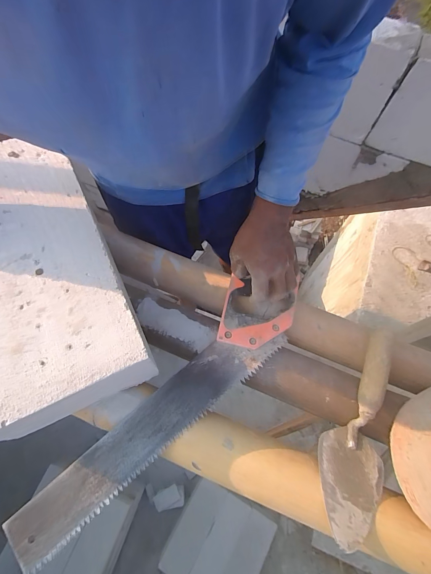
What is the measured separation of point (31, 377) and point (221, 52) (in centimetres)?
35.6

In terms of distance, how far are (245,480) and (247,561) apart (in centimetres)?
222.0

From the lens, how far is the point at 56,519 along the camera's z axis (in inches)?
13.85

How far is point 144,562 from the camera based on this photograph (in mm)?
1917

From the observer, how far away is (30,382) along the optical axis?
0.315 meters

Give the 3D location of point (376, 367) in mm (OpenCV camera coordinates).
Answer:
(233, 116, 409)

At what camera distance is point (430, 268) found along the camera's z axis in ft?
3.631

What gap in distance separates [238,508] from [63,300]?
2327 mm

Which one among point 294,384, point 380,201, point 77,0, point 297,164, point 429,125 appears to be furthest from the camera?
point 380,201

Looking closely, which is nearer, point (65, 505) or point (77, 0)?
point (77, 0)

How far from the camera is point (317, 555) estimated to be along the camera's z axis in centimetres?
206.1

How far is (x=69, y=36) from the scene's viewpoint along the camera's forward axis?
0.159m

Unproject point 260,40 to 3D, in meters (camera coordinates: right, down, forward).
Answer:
(0.030, -0.164, 0.188)

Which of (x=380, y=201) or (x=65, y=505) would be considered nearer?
(x=65, y=505)

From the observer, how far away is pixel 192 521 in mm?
1960

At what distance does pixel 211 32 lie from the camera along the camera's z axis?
168mm

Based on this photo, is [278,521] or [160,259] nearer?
[160,259]

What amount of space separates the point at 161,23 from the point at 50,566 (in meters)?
2.305

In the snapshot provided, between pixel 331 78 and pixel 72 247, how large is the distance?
37.2 cm

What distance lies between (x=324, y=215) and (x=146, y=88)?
851 mm

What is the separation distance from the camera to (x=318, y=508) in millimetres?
359

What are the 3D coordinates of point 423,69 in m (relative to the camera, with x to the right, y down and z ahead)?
(0.396, -0.413, 0.536)

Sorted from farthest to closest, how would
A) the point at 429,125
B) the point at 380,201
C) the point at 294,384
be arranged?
the point at 380,201, the point at 429,125, the point at 294,384
